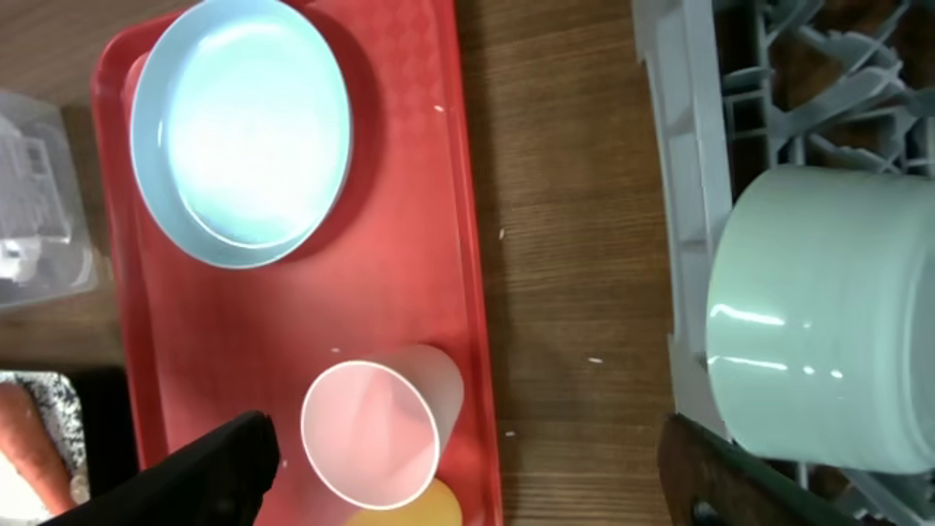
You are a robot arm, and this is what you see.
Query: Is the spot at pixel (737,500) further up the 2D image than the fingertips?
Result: no
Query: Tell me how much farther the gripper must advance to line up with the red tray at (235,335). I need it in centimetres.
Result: 23
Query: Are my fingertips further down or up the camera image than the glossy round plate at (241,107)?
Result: down
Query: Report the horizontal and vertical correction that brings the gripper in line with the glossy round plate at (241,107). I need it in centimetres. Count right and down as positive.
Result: [-16, -3]
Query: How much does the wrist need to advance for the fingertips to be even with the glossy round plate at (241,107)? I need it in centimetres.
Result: 28
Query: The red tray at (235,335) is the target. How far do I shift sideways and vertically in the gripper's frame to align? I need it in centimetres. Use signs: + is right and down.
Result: [-17, 13]
